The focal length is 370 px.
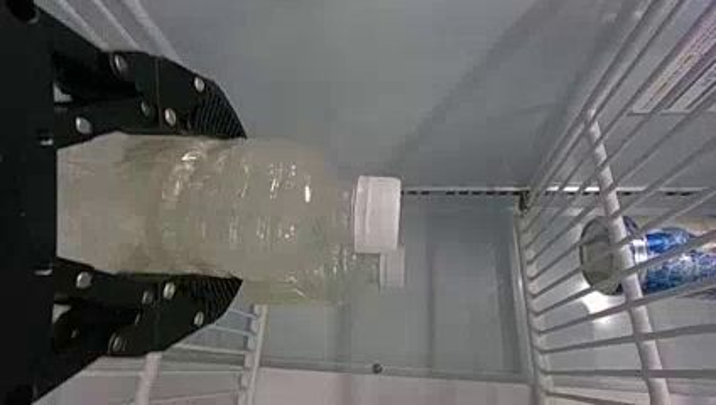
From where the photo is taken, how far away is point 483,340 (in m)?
0.380

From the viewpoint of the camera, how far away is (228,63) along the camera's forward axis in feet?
0.827

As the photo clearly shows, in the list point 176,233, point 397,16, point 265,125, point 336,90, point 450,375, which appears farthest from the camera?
point 450,375

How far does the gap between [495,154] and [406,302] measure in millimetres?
185

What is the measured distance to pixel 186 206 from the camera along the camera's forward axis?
130mm

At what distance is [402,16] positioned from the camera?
21.1 centimetres

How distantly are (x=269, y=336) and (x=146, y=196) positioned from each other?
12.27 inches

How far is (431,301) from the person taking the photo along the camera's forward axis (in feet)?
1.319

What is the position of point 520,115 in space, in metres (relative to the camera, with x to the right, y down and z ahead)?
(0.123, -0.067, 0.287)

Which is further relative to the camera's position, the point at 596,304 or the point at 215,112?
the point at 596,304

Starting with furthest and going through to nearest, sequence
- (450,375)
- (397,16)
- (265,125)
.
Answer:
(450,375) → (265,125) → (397,16)

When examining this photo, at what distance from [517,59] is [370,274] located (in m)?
0.171

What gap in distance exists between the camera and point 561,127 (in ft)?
0.976

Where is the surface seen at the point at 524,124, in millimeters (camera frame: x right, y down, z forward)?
(130, -62, 295)

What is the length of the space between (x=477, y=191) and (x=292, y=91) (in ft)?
0.748

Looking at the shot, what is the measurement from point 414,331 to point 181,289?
12.00 inches

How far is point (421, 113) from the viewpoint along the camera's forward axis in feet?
0.960

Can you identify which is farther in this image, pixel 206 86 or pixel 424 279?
pixel 424 279

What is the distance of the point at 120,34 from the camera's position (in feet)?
0.669

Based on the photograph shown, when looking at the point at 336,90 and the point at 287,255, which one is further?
the point at 336,90

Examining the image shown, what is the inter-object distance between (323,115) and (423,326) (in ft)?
0.802

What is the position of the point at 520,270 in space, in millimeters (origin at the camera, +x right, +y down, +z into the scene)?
(173, 77, 404)

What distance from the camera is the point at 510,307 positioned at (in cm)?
39.0
